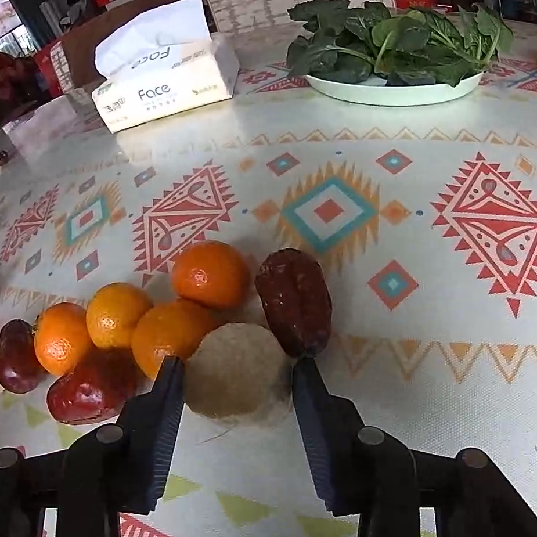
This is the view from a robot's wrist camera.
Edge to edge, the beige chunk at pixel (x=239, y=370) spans 0.03 m.
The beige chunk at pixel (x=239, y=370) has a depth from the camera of 0.11 m.
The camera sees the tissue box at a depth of 0.29 m.
